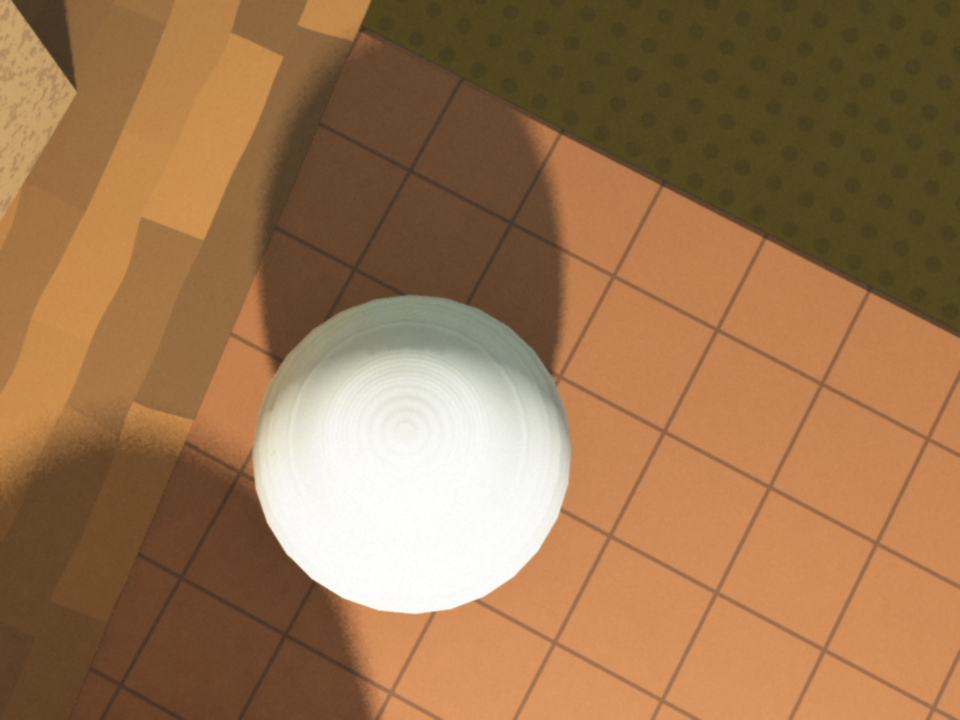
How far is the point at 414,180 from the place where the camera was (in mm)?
335

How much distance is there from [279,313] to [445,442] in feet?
0.242

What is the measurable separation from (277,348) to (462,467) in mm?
73

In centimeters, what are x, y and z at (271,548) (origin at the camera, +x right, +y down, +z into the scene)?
(-4.1, 3.7, 32.2)

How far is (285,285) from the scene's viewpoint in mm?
331

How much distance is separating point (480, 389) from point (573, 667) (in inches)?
2.84

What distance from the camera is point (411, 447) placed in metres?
0.268

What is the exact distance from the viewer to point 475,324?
0.284 m

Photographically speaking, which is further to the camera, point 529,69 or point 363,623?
point 529,69

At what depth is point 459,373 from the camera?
274 millimetres

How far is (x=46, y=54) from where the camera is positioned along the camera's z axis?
315mm

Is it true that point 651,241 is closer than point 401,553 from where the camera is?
No

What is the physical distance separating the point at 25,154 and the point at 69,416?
0.053 m

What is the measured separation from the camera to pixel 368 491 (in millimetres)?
269

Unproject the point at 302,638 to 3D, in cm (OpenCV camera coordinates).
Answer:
(-3.4, 5.4, 31.9)

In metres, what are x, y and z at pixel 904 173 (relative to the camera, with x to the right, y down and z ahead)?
(0.323, -0.142, 1.258)

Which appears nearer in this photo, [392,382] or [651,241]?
[392,382]

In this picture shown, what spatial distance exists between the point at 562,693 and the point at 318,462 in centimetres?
7.8

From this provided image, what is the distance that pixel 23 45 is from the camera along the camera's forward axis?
0.303 m

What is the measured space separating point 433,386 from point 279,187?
0.081 m

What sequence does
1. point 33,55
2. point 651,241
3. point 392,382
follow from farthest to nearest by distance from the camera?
point 651,241
point 33,55
point 392,382

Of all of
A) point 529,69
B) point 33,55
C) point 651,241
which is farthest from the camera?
point 529,69

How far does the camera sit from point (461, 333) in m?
0.280
